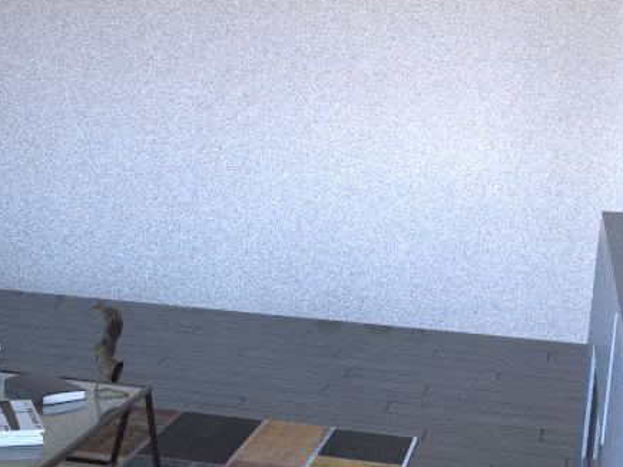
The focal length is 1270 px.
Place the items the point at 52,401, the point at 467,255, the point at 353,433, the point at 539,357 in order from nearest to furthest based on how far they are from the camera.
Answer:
1. the point at 52,401
2. the point at 353,433
3. the point at 539,357
4. the point at 467,255

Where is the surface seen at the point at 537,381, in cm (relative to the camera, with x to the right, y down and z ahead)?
(89, 59, 504)

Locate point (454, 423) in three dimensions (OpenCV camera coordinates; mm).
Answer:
(497, 659, 4396)

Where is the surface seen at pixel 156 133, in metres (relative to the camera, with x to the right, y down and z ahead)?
(-0.73, -0.47, 6.03)

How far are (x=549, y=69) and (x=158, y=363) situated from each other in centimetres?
214

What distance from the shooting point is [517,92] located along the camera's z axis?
224 inches

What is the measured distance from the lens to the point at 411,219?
5.85m

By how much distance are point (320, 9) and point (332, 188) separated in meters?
0.80

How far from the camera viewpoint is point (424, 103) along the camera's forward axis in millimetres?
5770

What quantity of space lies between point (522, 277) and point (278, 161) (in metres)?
1.23

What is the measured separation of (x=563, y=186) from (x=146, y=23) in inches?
80.6

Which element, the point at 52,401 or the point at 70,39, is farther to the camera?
the point at 70,39

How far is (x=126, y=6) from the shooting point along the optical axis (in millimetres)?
5981

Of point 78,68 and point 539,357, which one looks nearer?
point 539,357

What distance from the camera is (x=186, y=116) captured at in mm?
5994

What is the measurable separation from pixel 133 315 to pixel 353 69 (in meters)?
1.50

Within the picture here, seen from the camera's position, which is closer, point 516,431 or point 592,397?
point 592,397

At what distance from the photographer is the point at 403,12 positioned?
5.74m

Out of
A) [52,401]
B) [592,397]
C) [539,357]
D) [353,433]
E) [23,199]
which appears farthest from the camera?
[23,199]

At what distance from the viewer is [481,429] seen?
4348 mm

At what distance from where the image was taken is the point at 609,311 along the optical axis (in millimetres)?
2503

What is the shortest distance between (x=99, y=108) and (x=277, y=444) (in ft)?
8.48

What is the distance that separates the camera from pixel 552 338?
579cm
